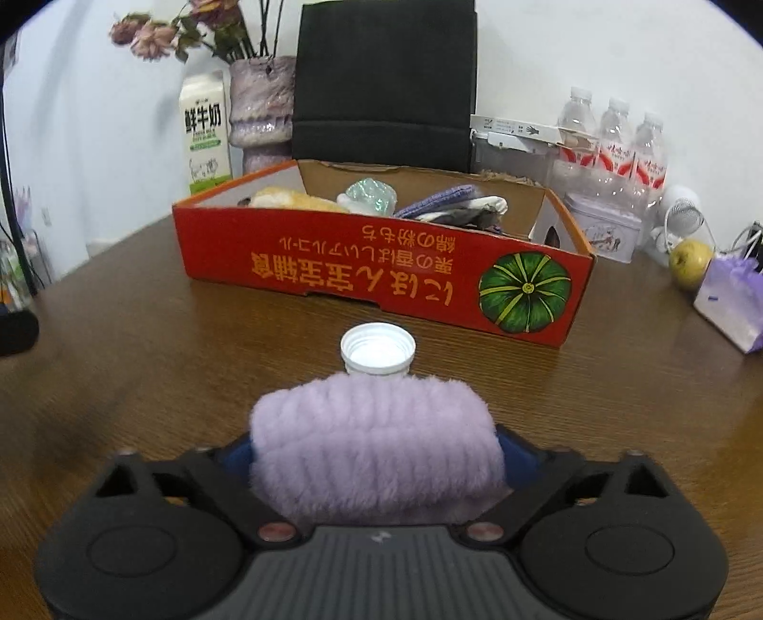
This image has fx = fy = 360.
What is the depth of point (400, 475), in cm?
10.1
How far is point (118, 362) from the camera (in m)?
0.198
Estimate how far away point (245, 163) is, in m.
0.494
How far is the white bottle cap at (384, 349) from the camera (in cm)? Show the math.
True size ≈ 4.1 cm
Opposite edges: (340, 349), (415, 349)
Size in pixels = 415 − 340 = 75 px
Depth = focal length × true size / size in pixels = 360 × 4.1 / 75 = 19.7 cm
